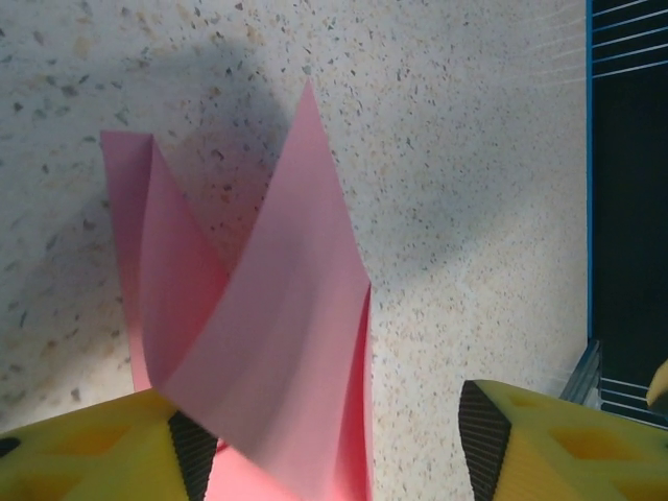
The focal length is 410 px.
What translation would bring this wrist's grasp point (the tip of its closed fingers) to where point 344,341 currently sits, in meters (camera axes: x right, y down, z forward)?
(0.003, 0.003, 0.070)

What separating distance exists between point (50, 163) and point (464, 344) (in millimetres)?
243

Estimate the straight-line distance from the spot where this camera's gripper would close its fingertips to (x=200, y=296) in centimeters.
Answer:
5.6

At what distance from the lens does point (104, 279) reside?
0.106 metres

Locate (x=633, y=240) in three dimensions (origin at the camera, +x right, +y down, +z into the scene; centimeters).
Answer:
(40.2, -1.3, 54.0)

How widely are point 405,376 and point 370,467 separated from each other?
0.047 m

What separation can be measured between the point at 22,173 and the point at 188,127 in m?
0.044

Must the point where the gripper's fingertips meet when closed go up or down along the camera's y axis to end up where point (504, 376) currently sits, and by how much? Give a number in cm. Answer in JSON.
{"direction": "down", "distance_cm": 6.6}

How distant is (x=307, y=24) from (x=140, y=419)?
143 mm

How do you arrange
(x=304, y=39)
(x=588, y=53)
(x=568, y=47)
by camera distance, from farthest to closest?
(x=588, y=53) > (x=568, y=47) > (x=304, y=39)

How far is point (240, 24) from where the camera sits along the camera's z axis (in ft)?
0.432

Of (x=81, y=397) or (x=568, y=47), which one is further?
(x=568, y=47)

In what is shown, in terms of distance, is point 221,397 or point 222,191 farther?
point 222,191

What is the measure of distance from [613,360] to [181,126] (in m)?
0.681

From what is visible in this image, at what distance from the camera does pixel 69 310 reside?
100mm

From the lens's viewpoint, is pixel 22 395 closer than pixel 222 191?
Yes

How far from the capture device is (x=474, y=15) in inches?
9.99

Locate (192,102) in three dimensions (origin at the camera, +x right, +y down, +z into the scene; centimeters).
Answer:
(-4.2, -4.4, 12.1)

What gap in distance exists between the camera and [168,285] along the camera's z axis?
11.6 centimetres

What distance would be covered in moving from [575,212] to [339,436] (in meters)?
0.421

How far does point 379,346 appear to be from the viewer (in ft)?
0.642

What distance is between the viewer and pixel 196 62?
121 mm

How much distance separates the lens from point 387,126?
0.631ft

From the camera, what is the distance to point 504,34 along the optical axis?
29.1cm

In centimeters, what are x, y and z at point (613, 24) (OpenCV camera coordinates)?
(34.9, -28.1, 50.2)

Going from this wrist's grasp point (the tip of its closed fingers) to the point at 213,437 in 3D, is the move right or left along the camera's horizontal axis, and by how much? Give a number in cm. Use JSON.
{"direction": "left", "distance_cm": 2.8}

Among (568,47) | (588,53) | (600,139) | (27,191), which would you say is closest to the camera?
(27,191)
